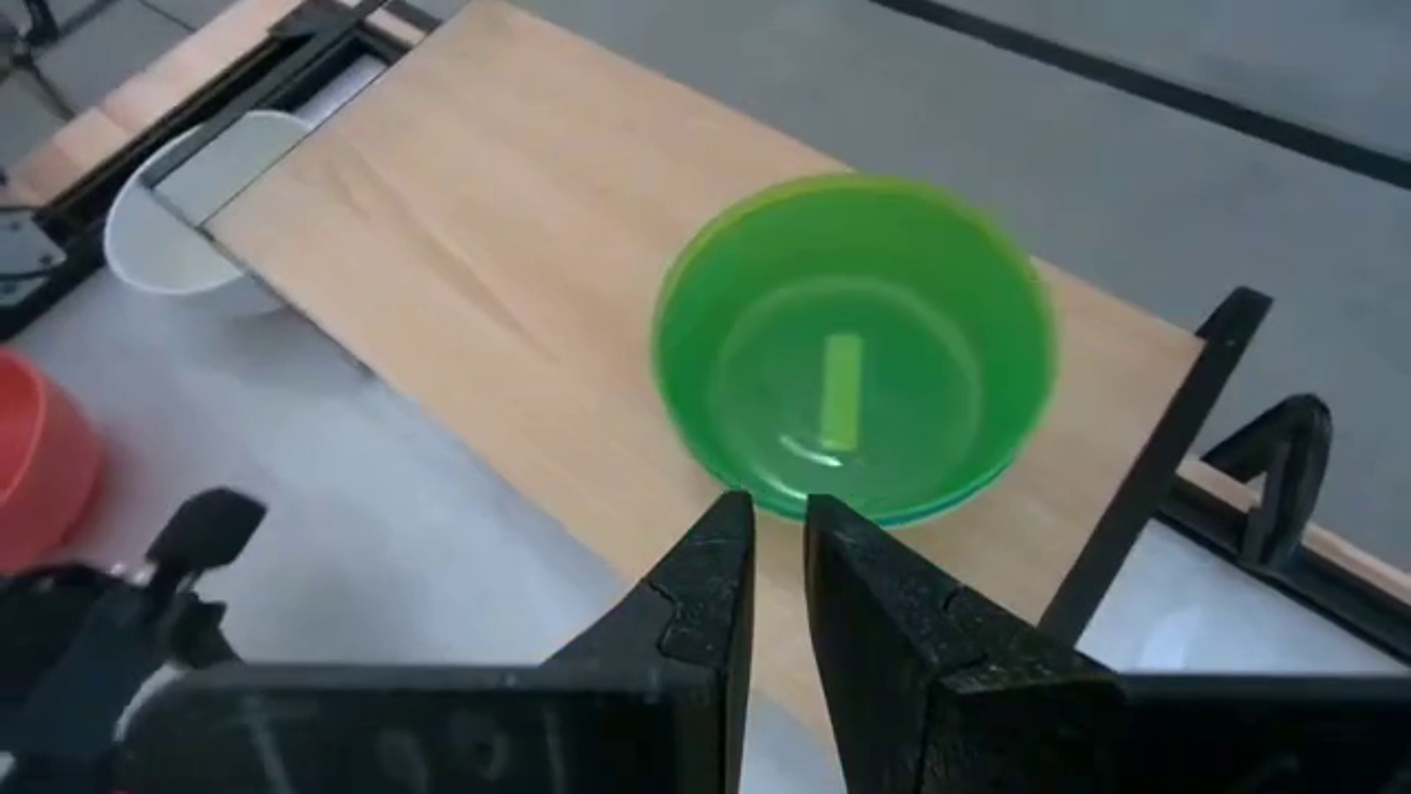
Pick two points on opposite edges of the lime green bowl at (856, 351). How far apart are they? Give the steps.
Real size: about 12.1 cm
Edges: (656, 332), (1054, 365)
Apparent size = sqrt((1054 - 656)^2 + (365 - 332)^2) = 399 px
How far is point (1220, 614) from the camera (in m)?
0.363
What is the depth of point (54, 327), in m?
0.555
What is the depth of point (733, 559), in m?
0.081
